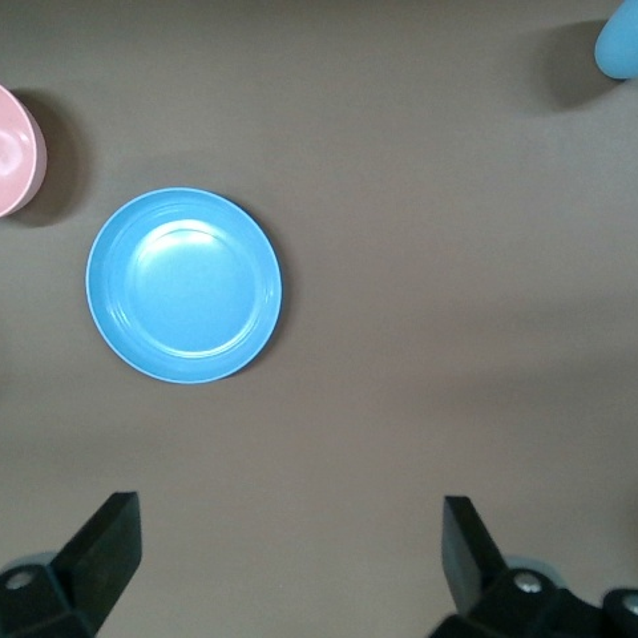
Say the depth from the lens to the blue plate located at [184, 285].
I'd estimate 0.536 m.
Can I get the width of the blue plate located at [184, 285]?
0.198 m wide.
